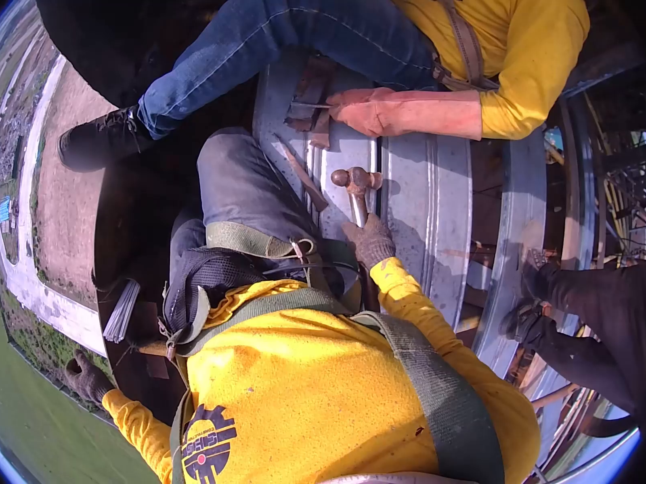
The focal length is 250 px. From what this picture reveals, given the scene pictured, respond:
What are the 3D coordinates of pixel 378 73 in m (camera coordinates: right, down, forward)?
(0.113, -0.327, 0.396)

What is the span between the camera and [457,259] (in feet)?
2.059

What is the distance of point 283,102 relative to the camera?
521mm

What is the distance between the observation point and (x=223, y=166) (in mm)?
422

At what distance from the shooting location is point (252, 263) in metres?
0.364

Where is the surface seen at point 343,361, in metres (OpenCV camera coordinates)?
(0.021, 0.116, 0.222)

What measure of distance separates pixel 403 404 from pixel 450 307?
56.6 centimetres

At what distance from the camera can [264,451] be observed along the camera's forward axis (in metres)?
0.140

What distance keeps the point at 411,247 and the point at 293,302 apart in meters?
0.390

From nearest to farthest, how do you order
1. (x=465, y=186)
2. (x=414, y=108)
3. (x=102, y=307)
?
(x=414, y=108)
(x=102, y=307)
(x=465, y=186)

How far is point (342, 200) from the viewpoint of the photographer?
0.559 m

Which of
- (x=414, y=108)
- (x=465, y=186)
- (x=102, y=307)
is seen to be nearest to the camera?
(x=414, y=108)

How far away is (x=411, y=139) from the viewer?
1.932 feet

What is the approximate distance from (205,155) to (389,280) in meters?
0.433

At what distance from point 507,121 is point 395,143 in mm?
316

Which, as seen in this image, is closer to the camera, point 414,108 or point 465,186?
point 414,108

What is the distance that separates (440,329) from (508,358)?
0.789 metres

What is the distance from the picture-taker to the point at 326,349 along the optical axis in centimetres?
24.8

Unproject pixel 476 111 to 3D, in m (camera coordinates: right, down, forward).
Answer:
(0.260, -0.216, 0.314)

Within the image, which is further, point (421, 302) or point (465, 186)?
point (465, 186)

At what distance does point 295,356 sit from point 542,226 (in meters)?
1.014

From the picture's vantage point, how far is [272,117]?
1.707 ft
